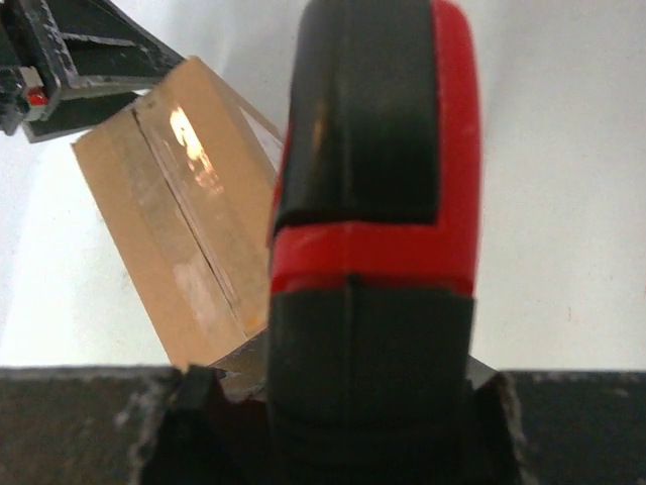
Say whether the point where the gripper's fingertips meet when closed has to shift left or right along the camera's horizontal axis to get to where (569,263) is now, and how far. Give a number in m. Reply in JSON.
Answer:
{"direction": "right", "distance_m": 0.166}

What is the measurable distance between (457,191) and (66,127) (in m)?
0.318

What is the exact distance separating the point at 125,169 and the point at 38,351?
0.804 ft

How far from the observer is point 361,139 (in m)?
0.052

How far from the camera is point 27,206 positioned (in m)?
0.431

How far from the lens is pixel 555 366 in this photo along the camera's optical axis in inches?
11.38

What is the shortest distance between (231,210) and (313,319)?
0.191 metres

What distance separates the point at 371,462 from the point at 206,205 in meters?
0.207

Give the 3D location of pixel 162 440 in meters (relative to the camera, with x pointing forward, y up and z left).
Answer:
(0.039, -0.017, 0.014)

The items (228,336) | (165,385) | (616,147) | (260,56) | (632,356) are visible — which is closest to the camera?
(165,385)

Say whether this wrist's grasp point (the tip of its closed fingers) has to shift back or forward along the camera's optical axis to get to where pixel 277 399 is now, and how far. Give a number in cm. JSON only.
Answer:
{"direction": "back", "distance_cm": 9.7}

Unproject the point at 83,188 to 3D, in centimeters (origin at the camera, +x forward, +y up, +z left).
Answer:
(41.7, 5.0, 22.3)

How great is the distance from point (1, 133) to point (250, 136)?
351mm

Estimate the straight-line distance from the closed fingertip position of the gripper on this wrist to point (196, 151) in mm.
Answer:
142

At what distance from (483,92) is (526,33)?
58 mm

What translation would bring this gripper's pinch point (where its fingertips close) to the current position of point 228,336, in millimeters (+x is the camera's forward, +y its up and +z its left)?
(75, -30, 56)

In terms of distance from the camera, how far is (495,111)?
0.327 meters

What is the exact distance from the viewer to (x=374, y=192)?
52 mm

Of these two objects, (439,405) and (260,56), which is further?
(260,56)

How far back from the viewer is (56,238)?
1.364 ft

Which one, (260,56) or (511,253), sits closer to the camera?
(511,253)

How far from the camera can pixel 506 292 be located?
12.00 inches

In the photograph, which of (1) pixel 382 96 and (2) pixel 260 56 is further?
(2) pixel 260 56

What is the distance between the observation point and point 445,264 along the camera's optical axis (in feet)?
0.169

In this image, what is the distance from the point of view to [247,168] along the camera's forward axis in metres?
0.236

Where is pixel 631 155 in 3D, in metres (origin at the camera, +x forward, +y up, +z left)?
(0.296, 0.063, -0.222)

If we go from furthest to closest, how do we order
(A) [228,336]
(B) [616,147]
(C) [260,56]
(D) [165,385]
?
(C) [260,56] → (B) [616,147] → (A) [228,336] → (D) [165,385]
